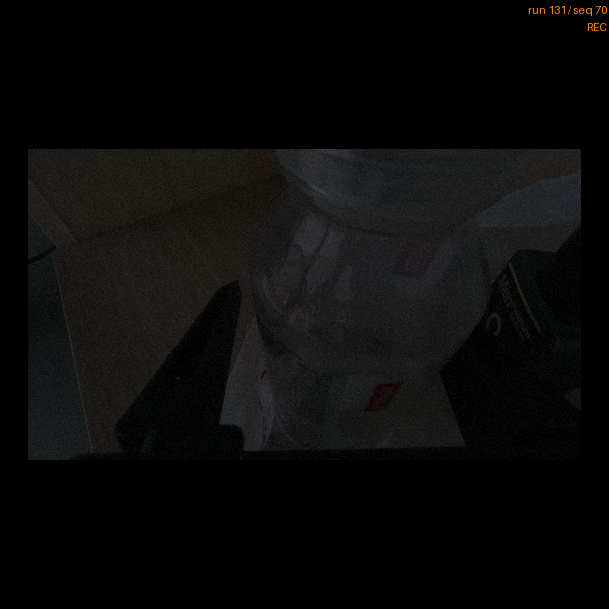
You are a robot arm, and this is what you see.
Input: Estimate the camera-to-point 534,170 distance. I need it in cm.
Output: About 26.1 cm
